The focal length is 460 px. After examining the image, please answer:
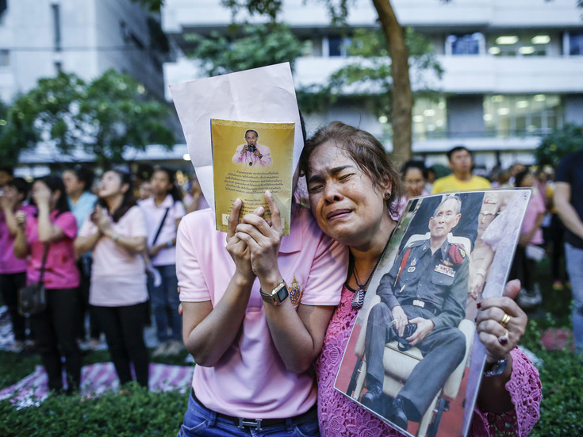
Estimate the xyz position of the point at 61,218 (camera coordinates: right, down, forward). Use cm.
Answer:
(-215, 0, 445)

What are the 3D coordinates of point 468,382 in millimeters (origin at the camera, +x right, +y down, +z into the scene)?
(446, 414, 1136)

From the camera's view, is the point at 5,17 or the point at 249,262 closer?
the point at 249,262

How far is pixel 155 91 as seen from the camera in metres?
38.5

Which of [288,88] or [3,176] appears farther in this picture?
[3,176]

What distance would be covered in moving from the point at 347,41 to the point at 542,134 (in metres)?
12.7

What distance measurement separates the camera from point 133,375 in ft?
16.1

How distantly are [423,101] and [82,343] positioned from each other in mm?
24534

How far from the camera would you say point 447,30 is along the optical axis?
27.4 meters

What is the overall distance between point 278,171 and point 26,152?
966 inches

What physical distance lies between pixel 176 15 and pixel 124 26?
24.1 feet

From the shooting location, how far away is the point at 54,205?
4546mm

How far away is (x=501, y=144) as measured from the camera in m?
27.6

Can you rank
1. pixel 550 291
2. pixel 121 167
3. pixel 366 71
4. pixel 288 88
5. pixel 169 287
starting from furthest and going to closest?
pixel 366 71 → pixel 550 291 → pixel 169 287 → pixel 121 167 → pixel 288 88

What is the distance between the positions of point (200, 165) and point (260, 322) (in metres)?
0.59

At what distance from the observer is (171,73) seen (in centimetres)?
2593

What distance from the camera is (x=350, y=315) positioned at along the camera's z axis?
1.65m

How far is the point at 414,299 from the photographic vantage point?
1349 mm

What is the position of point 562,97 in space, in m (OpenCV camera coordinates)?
(16.81, -7.52, 27.58)

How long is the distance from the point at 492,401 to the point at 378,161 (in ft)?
2.96

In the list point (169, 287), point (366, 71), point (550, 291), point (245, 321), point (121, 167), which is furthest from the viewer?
point (366, 71)

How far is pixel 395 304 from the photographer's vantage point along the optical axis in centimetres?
140

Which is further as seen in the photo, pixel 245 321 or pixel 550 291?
pixel 550 291
